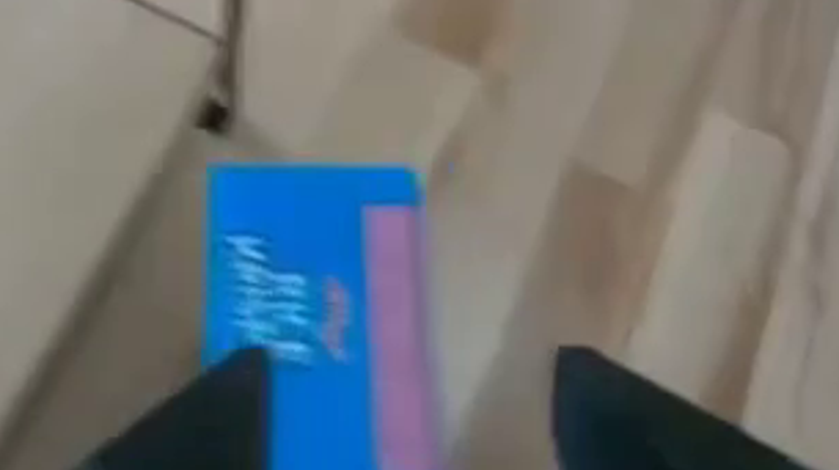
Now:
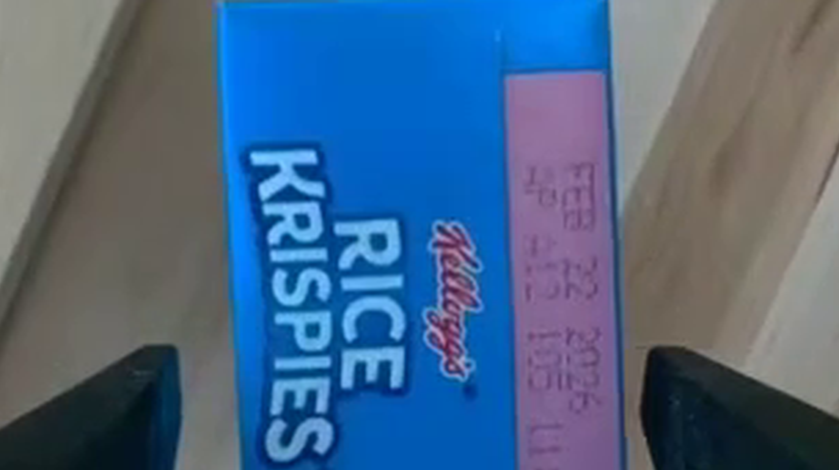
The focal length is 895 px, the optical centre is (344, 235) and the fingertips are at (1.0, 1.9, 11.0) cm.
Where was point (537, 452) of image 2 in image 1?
[389, 406]
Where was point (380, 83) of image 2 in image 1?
[299, 207]
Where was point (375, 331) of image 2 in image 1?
[291, 332]
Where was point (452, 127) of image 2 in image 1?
[336, 230]
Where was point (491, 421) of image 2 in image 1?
[360, 387]
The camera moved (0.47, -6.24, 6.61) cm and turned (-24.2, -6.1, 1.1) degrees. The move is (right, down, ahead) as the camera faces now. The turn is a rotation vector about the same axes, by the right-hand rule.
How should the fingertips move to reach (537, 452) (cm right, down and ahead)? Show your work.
In image 1: (389, 406)
Lens distortion: small
Without the rotation = (389, 406) rotated by (24.2, 6.1, -1.1) degrees = (487, 20)
Disparity in y = 20 - 452 = -432 px
Pixels from centre = 20 - 235 = -215 px
Depth = (focal length × move down - pixels from centre × move ahead) / disparity = (895 × (-6.24) - (-215) × 6.61) / (-432) = (-5584.8 - (-1421.15)) / (-432) = -4163.65 / (-432) = 9.6 cm
Right of the camera = (x - centre x) × depth / focal length = (537 - 344) × 9.6 / 895 = 2.1 cm
Down from the camera = (y - centre y) × depth / focal length = (452 - 235) × 9.6 / 895 = 2.3 cm
Offset = (right, down, depth) - fingertips = (2.1, 2.3, 9.6) - (1.0, 1.9, 11.0) = (1.1, 0.4, -1.4) cm
Between the fingers? yes
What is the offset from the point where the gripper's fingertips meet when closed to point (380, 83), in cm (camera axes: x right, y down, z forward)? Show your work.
In image 1: (299, 207)
Lens distortion: small
Without the rotation = (299, 207) rotated by (24.2, 6.1, -1.1) degrees = (392, -202)
Disparity in y = -202 - 83 = -285 px
Pixels from centre = -202 - 235 = -437 px
Depth = (focal length × move down - pixels from centre × move ahead) / disparity = (895 × (-6.24) - (-437) × 6.61) / (-285) = (-5584.8 - (-2888.57)) / (-285) = -2696.23 / (-285) = 9.5 cm
Right of the camera = (x - centre x) × depth / focal length = (380 - 344) × 9.5 / 895 = 0.4 cm
Down from the camera = (y - centre y) × depth / focal length = (83 - 235) × 9.5 / 895 = -1.6 cm
Offset = (right, down, depth) - fingertips = (0.4, -1.6, 9.5) - (1.0, 1.9, 11.0) = (-0.6, -3.5, -1.5) cm
Between the fingers? no
